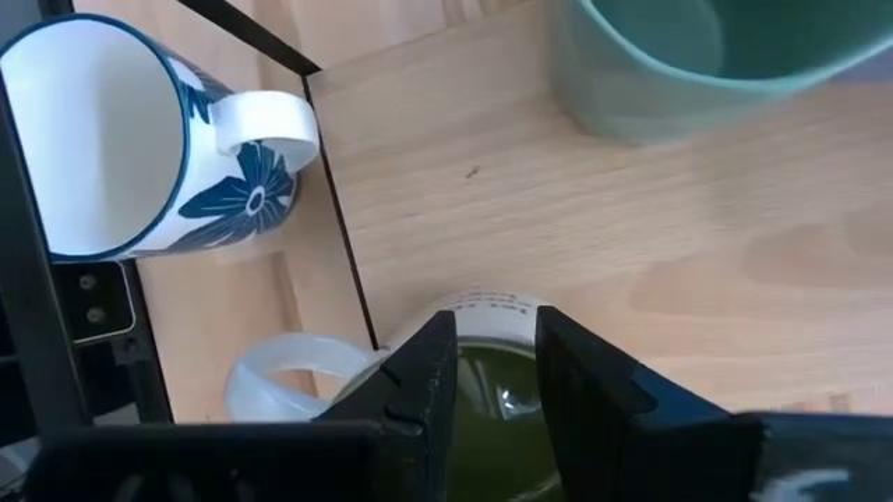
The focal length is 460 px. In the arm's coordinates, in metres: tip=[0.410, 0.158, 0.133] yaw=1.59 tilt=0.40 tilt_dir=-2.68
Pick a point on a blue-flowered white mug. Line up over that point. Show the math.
Blue-flowered white mug: at (165, 158)
Going straight down, the gripper lands at: (516, 295)
Error right in the picture ≈ -0.115 m
Error up in the picture ≈ 0.050 m
Picture right, in the arm's axes = (cos(yaw), sin(yaw)) = (cos(1.59), sin(1.59)) = (-0.019, 1.000)
Picture up, in the arm's axes = (-sin(yaw), cos(yaw)) = (-1.000, -0.019)
Move = error right × picture right + error up × picture up = -0.115 × (-0.019, 1.000) + 0.050 × (-1.000, -0.019) = (-0.048, -0.116) m
Goal = tip + move = (0.410, 0.158) + (-0.048, -0.116) = (0.362, 0.042) m
Length of the move = √((-0.048)² + (-0.116)²) = 0.126 m
Already lined up (within 0.02 m)? 0.126 ≥ 0.02, so no
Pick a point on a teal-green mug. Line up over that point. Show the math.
Teal-green mug: at (680, 74)
Going straight down, the gripper lands at: (516, 295)
Error right in the picture ≈ 0.038 m
Error up in the picture ≈ 0.057 m
Picture right, in the arm's axes = (cos(yaw), sin(yaw)) = (cos(1.59), sin(1.59)) = (-0.019, 1.000)
Picture up, in the arm's axes = (-sin(yaw), cos(yaw)) = (-1.000, -0.019)
Move = error right × picture right + error up × picture up = 0.038 × (-0.019, 1.000) + 0.057 × (-1.000, -0.019) = (-0.058, 0.037) m
Goal = tip + move = (0.410, 0.158) + (-0.058, 0.037) = (0.352, 0.195) m
Length of the move = √((-0.058)² + 0.037²) = 0.069 m
Already lined up (within 0.02 m)? 0.069 ≥ 0.02, so no
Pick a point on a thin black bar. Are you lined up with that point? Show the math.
Thin black bar: at (249, 29)
Going straight down, the gripper lands at: (516, 295)
Error right in the picture ≈ -0.096 m
Error up in the picture ≈ 0.101 m
Picture right, in the arm's axes = (cos(yaw), sin(yaw)) = (cos(1.59), sin(1.59)) = (-0.019, 1.000)
Picture up, in the arm's axes = (-sin(yaw), cos(yaw)) = (-1.000, -0.019)
Move = error right × picture right + error up × picture up = -0.096 × (-0.019, 1.000) + 0.101 × (-1.000, -0.019) = (-0.099, -0.098) m
Goal = tip + move = (0.410, 0.158) + (-0.099, -0.098) = (0.311, 0.060) m
Length of the move = √((-0.099)² + (-0.098)²) = 0.139 m
Lined up (within 0.02 m)? 0.139 ≥ 0.02, so no
